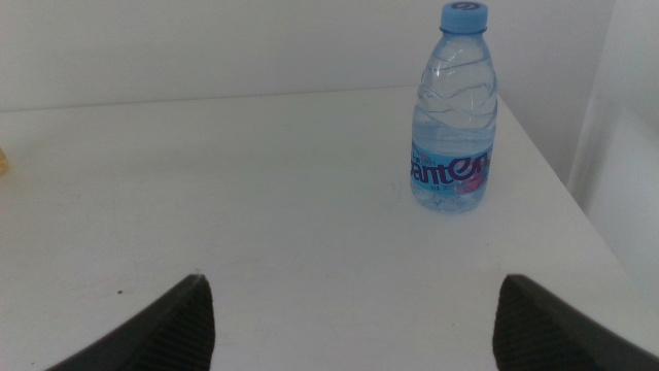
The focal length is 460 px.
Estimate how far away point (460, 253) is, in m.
0.365
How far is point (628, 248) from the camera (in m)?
0.585
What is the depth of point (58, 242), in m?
0.401
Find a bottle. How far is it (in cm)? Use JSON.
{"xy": [454, 120], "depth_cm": 36.1}
